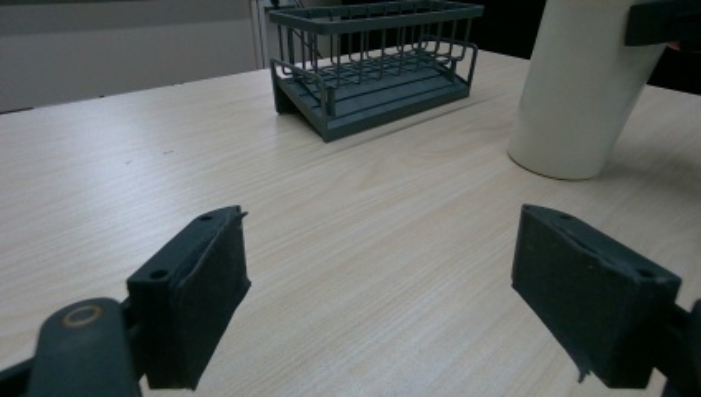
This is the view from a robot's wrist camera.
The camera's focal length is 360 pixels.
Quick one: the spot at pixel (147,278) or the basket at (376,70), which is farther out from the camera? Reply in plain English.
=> Given the basket at (376,70) and the spot at pixel (147,278), the farther one from the lens is the basket at (376,70).
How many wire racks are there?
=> There is one wire rack.
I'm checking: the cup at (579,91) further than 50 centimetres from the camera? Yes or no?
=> no
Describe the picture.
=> Two dark gripper fingers are open over a light wood-grain table, with a dark wire rack at the back and a whitish cup-like container at the right, held by another dark gripper.
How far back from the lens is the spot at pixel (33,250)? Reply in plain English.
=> The distance from the camera to the spot at pixel (33,250) is 21.6 centimetres.
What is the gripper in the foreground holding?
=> Nothing, it's empty.
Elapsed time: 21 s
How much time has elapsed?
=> 21 seconds
